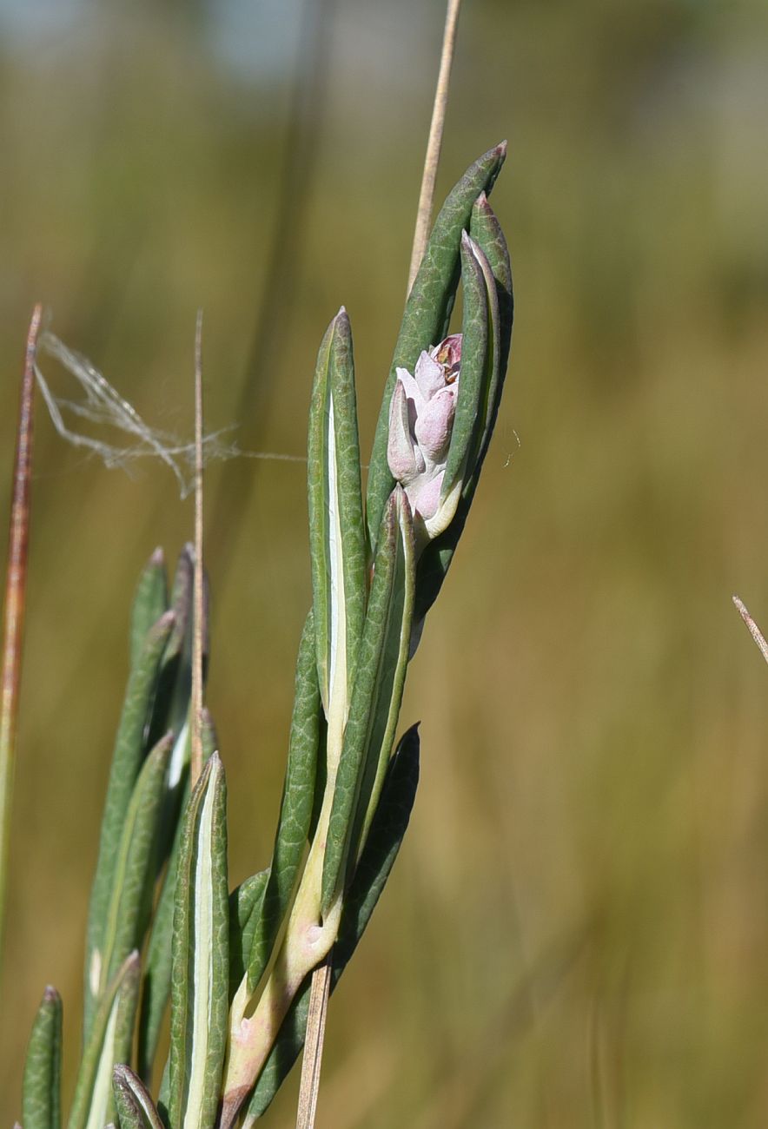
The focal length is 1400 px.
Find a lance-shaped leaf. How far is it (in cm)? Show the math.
Position in the image: (372, 693)
Opposite edges: (324, 910), (402, 490)
Size in pixels = √((402 − 324)² + (910 − 490)²) = 427 px
True size ≈ 2.6 cm
Depth = focal length × true size / size in pixels = 1400 × 2.6 / 427 = 8.5 cm
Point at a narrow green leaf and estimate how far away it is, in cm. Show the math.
Position in the image: (120, 802)
Opposite edges: (82, 1039), (168, 612)
Size in pixels = √((168 − 82)² + (1039 − 612)²) = 436 px
True size ≈ 3.4 cm
Depth = focal length × true size / size in pixels = 1400 × 3.4 / 436 = 10.9 cm
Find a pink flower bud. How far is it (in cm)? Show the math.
Position in the image: (424, 428)
Opposite edges: (424, 537), (446, 338)
Size in pixels = √((446 − 424)² + (537 − 338)²) = 200 px
True size ≈ 1.3 cm
Depth = focal length × true size / size in pixels = 1400 × 1.3 / 200 = 9.1 cm
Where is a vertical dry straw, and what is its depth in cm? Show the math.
Position in the image: (196, 571)
Opposite edges: (193, 783), (200, 309)
Size in pixels = √((200 − 193)² + (783 − 309)²) = 474 px
True size ≈ 3.4 cm
Depth = focal length × true size / size in pixels = 1400 × 3.4 / 474 = 10.0 cm
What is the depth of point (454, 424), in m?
0.09
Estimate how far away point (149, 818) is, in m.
0.10
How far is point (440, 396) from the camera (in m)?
0.09
